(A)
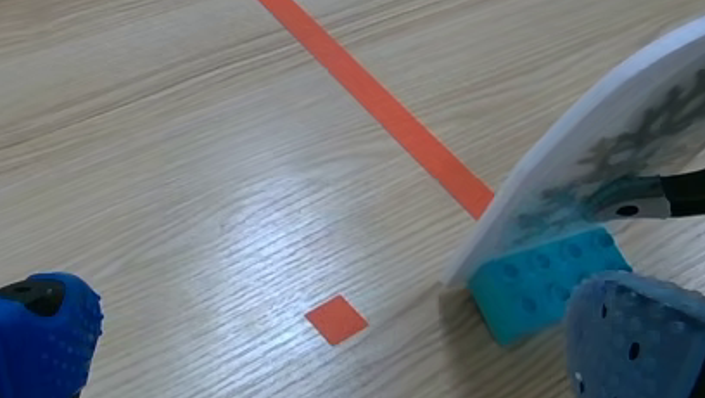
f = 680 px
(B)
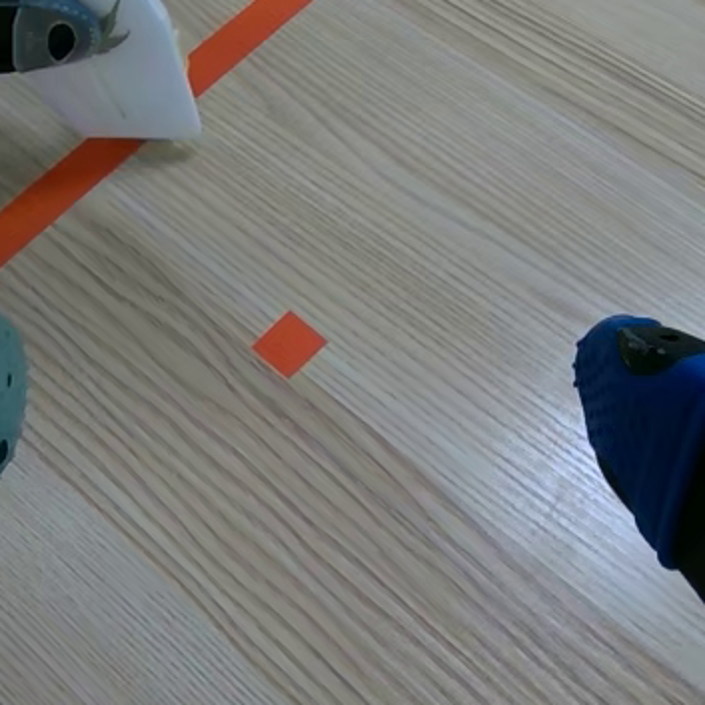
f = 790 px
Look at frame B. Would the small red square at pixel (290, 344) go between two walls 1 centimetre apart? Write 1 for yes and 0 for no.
0
